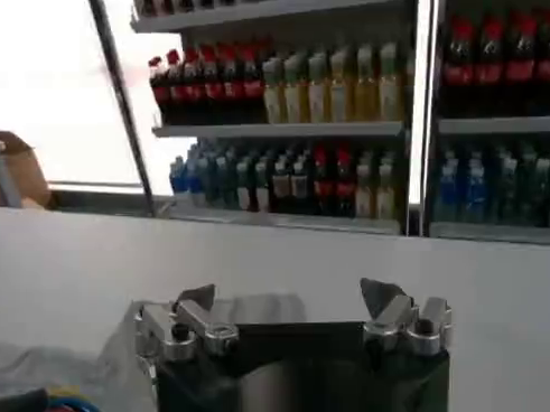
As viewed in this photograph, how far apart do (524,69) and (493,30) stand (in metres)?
0.130

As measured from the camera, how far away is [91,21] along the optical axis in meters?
2.042

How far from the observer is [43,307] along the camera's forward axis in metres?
0.404

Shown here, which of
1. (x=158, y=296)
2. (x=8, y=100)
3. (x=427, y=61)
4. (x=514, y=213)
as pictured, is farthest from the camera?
(x=8, y=100)

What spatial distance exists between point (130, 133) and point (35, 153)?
0.962 meters

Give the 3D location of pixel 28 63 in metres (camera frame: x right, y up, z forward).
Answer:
(-1.528, 0.883, 2.318)

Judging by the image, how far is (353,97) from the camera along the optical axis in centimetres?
112.8

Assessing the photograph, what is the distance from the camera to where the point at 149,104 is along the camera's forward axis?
7.012 ft

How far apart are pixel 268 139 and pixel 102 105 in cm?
133.6

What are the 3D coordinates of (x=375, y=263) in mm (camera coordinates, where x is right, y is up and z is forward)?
(109, -62, 398)

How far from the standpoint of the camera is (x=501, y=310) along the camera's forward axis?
320 millimetres

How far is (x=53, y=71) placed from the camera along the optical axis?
2284 mm

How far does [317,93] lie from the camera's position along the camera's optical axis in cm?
114.6

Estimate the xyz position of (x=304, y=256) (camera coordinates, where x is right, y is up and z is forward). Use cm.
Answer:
(3.4, -5.9, 42.5)

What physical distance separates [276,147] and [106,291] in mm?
1125

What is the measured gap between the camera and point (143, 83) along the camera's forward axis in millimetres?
2093

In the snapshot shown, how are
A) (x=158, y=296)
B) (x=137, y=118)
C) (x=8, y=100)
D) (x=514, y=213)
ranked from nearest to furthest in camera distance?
(x=158, y=296), (x=514, y=213), (x=137, y=118), (x=8, y=100)

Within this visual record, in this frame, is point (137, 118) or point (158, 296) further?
point (137, 118)

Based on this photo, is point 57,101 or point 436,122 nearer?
point 436,122

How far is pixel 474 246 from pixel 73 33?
2408mm

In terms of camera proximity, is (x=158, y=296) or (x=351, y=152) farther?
(x=351, y=152)

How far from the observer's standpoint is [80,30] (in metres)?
2.094

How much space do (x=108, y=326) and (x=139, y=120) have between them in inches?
80.66
